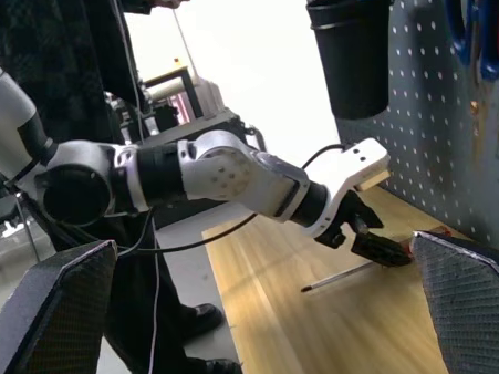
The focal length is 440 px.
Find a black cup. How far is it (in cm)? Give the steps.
Position in the image: (350, 26)
Edge pixels: (320, 54), (387, 54)
Apparent span = 387 - 320 = 67 px
Actual span ≈ 6.6 cm
Depth = focal length · actual span / apparent span = 440 · 6.6 / 67 = 43.3 cm
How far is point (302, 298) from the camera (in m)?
0.49
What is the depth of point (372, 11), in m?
0.40
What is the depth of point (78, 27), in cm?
82.4
